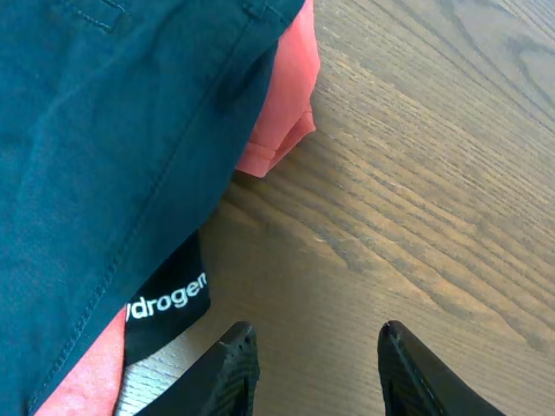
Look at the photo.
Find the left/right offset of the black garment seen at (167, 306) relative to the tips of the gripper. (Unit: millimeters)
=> My estimate is 70 mm to the left.
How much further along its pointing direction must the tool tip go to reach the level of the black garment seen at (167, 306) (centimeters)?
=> Roughly 6.5 cm.
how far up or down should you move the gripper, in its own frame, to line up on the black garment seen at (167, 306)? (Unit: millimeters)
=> You'd move 45 mm down.
